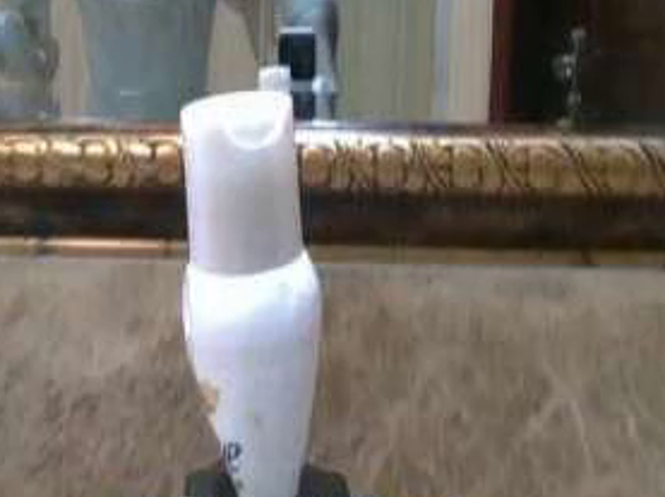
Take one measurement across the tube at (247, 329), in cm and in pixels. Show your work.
Real span ~ 3.4 cm
Edge pixels: (186, 330), (320, 328)
Span in pixels = sqrt((320 - 186)**2 + (330 - 328)**2) = 134 px
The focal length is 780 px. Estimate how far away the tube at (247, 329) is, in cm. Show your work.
Depth = focal length * real span / span in pixels = 780 * 3.4 / 134 = 19.8 cm
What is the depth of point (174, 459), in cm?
44.7
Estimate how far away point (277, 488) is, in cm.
20.1
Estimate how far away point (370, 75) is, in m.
2.64
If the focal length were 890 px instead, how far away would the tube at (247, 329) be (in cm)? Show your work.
Depth = focal length * real span / span in pixels = 890 * 3.4 / 134 = 22.6 cm
